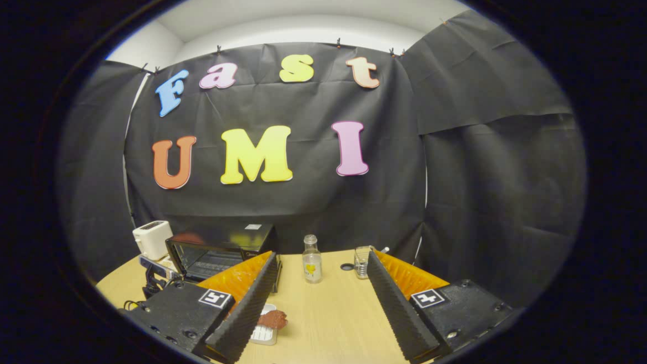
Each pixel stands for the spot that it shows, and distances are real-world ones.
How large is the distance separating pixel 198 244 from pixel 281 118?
2.384 ft

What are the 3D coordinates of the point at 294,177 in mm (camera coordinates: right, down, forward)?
(-137, -24, 823)

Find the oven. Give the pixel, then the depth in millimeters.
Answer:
(224, 250), 391 millimeters

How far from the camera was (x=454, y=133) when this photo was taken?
24.99 inches

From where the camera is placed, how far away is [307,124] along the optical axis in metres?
0.833

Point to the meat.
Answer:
(271, 318)

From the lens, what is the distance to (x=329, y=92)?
33.16 inches

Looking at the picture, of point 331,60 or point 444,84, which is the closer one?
point 444,84

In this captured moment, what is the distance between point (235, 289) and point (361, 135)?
0.878m

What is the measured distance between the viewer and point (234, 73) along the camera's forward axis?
75.9cm

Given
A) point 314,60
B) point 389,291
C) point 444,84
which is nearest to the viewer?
point 389,291

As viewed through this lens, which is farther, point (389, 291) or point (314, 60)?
point (314, 60)

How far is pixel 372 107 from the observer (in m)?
0.853

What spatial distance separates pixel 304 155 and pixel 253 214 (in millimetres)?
404

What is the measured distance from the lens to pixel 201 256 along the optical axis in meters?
0.537

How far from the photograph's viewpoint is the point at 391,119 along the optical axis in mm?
873

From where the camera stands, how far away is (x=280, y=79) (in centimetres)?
81.2

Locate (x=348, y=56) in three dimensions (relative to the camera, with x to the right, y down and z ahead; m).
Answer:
(0.164, -0.912, 0.860)

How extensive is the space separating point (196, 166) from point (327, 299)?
0.884 m
